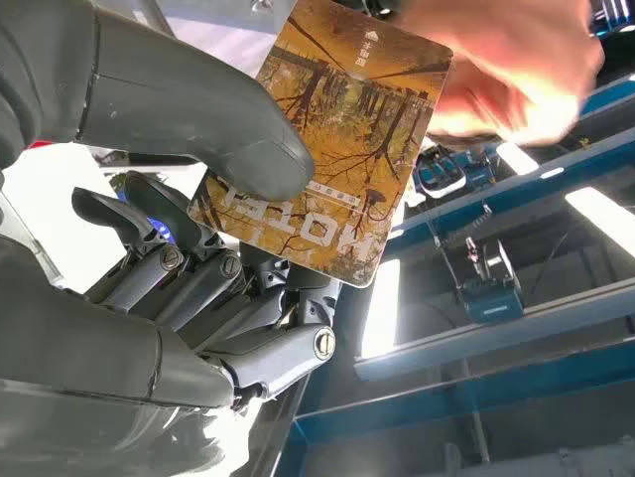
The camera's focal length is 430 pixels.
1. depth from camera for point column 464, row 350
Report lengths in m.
2.42 m.
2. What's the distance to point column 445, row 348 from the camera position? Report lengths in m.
2.44 m.
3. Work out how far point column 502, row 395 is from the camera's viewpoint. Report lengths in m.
2.27 m.
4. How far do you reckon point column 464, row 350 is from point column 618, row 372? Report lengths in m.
0.71 m.
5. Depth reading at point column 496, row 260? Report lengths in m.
2.15 m.
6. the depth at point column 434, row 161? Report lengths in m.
2.19 m.
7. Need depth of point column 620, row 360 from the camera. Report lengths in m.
2.13 m.
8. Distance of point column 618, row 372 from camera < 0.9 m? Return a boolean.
False
